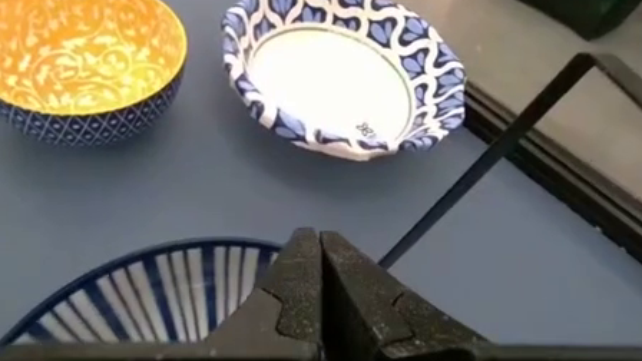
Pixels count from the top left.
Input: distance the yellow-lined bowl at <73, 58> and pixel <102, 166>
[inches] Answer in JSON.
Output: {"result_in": 3.5}
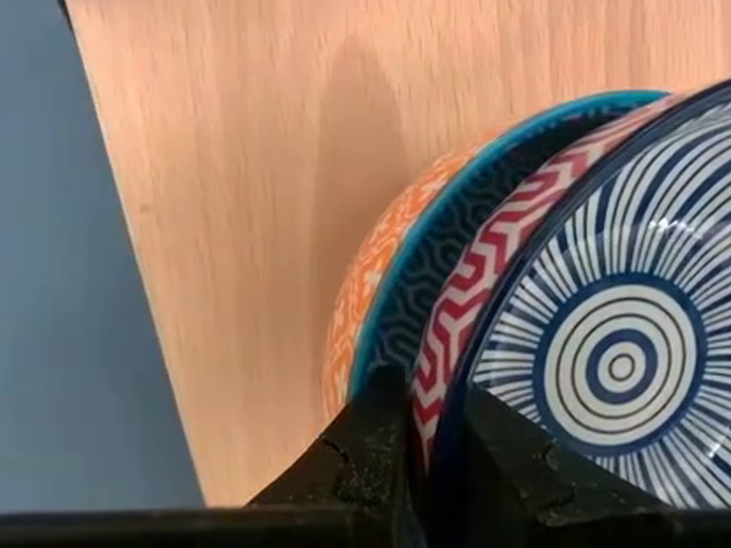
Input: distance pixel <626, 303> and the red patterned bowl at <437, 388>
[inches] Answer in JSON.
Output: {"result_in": 2.4}
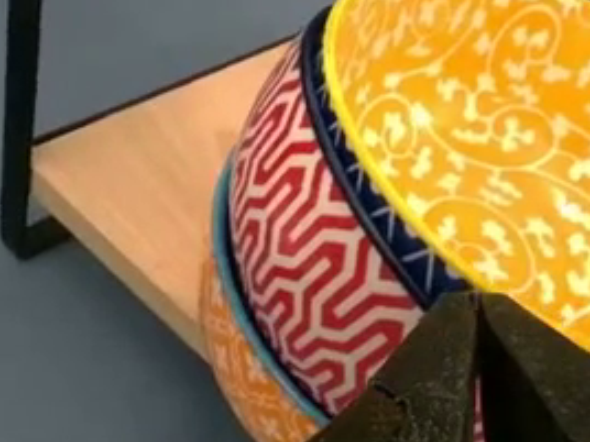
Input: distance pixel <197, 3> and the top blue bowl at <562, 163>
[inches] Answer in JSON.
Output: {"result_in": 9.9}
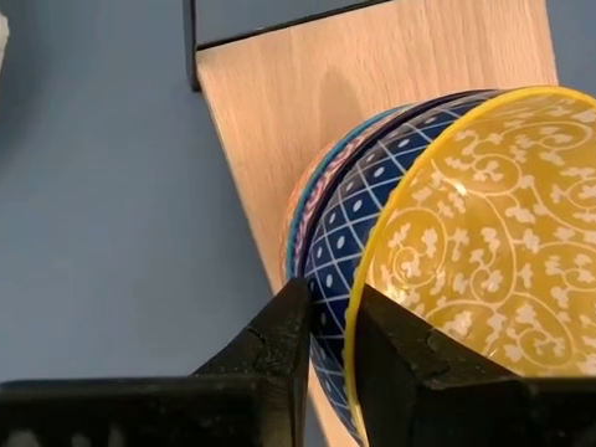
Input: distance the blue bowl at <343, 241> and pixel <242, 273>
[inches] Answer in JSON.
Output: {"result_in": 6.2}
